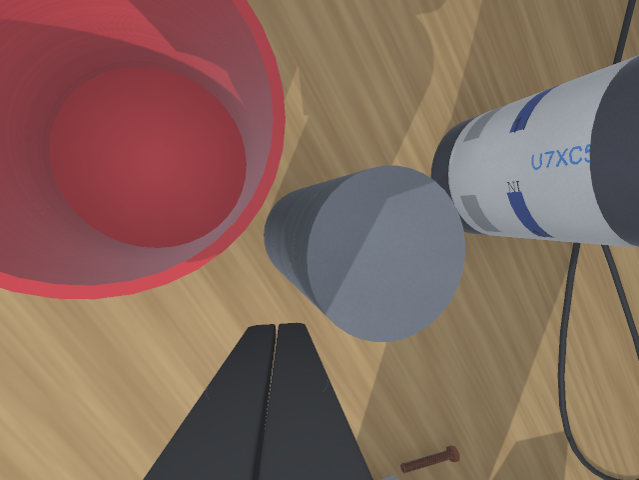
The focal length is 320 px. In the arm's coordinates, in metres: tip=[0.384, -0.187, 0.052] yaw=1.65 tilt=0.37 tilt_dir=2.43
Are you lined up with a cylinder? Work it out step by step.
Cylinder: pixel (370, 250)
Where the gripper would land: (250, 276)
Gap right in the image ≈ 0.026 m
Gap up in the image ≈ 0.020 m
Image right, in the arm's axes = (cos(yaw), sin(yaw)) = (cos(1.65), sin(1.65)) = (-0.079, 0.997)
Image up, in the arm's axes = (-sin(yaw), cos(yaw)) = (-0.997, -0.079)
Move = gap right × image right + gap up × image up = 0.026 × (-0.079, 0.997) + 0.020 × (-0.997, -0.079) = (-0.022, 0.024) m
New position = tip + move = (0.384, -0.187) + (-0.022, 0.024) = (0.362, -0.163) m
Length of the move = √((-0.022)² + 0.024²) = 0.033 m
Lined up (within 0.02 m)? 0.033 ≥ 0.02, so no
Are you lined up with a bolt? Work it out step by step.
Bolt: pixel (431, 459)
Where the gripper would land: (250, 276)
Gap right in the image ≈ 0.099 m
Gap up in the image ≈ -0.121 m
Image right, in the arm's axes = (cos(yaw), sin(yaw)) = (cos(1.65), sin(1.65)) = (-0.079, 0.997)
Image up, in the arm's axes = (-sin(yaw), cos(yaw)) = (-0.997, -0.079)
Move = gap right × image right + gap up × image up = 0.099 × (-0.079, 0.997) + (-0.121) × (-0.997, -0.079) = (0.113, 0.108) m
New position = tip + move = (0.384, -0.187) + (0.113, 0.108) = (0.497, -0.079) m
Length of the move = √(0.113² + 0.108²) = 0.156 m
Lined up (within 0.02 m)? 0.156 ≥ 0.02, so no
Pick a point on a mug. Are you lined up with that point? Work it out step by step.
Mug: pixel (130, 140)
Where the gripper would land: (250, 276)
Gap right in the image ≈ -0.046 m
Gap up in the image ≈ 0.064 m
Image right, in the arm's axes = (cos(yaw), sin(yaw)) = (cos(1.65), sin(1.65)) = (-0.079, 0.997)
Image up, in the arm's axes = (-sin(yaw), cos(yaw)) = (-0.997, -0.079)
Move = gap right × image right + gap up × image up = -0.046 × (-0.079, 0.997) + 0.064 × (-0.997, -0.079) = (-0.060, -0.051) m
New position = tip + move = (0.384, -0.187) + (-0.060, -0.051) = (0.324, -0.238) m
Length of the move = √((-0.060)² + (-0.051)²) = 0.079 m
Lined up (within 0.02 m)? 0.079 ≥ 0.02, so no
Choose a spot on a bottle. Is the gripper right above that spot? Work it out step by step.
Bottle: pixel (551, 163)
Where the gripper would land: (250, 276)
Gap right in the image ≈ 0.104 m
Gap up in the image ≈ 0.045 m
Image right, in the arm's axes = (cos(yaw), sin(yaw)) = (cos(1.65), sin(1.65)) = (-0.079, 0.997)
Image up, in the arm's axes = (-sin(yaw), cos(yaw)) = (-0.997, -0.079)
Move = gap right × image right + gap up × image up = 0.104 × (-0.079, 0.997) + 0.045 × (-0.997, -0.079) = (-0.053, 0.100) m
New position = tip + move = (0.384, -0.187) + (-0.053, 0.100) = (0.331, -0.087) m
Length of the move = √((-0.053)² + 0.100²) = 0.113 m
Lined up (within 0.02 m)? 0.113 ≥ 0.02, so no
